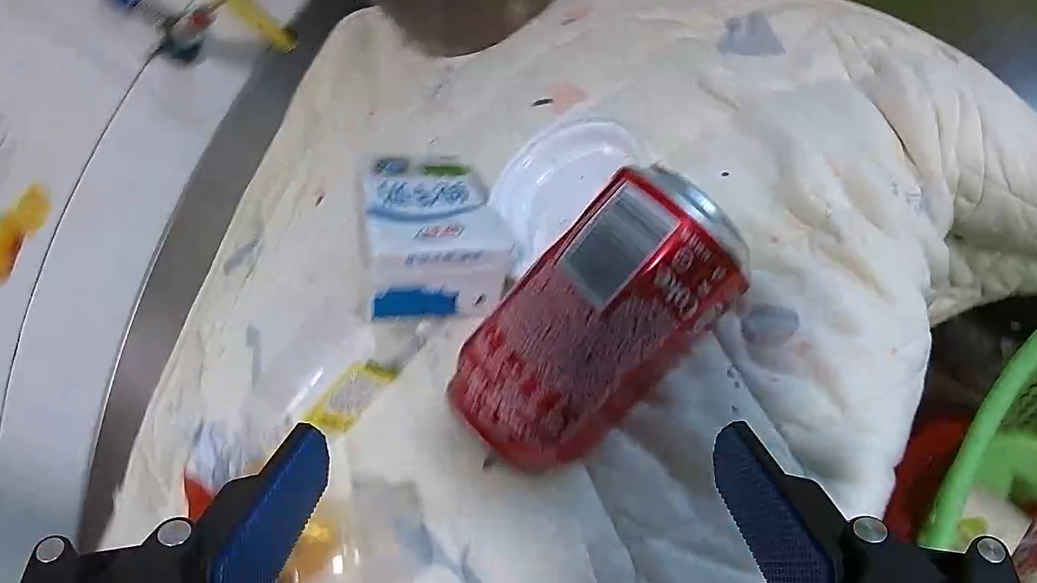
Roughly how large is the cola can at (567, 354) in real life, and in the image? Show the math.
True size ~ 11.0 cm
Edge pixels: (487, 443), (710, 199)
Apparent size = sqrt((710 - 487)**2 + (443 - 199)**2) = 331 px
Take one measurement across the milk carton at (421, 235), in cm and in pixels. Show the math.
True size ~ 6.9 cm
Edge pixels: (364, 238), (509, 232)
Apparent size = sqrt((509 - 364)**2 + (238 - 232)**2) = 145 px
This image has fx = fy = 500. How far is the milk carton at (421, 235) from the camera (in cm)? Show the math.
Distance from the camera = focal length * true size / apparent size = 500 * 6.9 / 145 = 23.8 cm
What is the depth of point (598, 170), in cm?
26.0
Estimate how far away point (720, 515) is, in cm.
16.0
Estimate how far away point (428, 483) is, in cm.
24.3
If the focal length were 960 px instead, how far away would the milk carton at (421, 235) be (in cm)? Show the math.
Distance from the camera = focal length * true size / apparent size = 960 * 6.9 / 145 = 45.7 cm
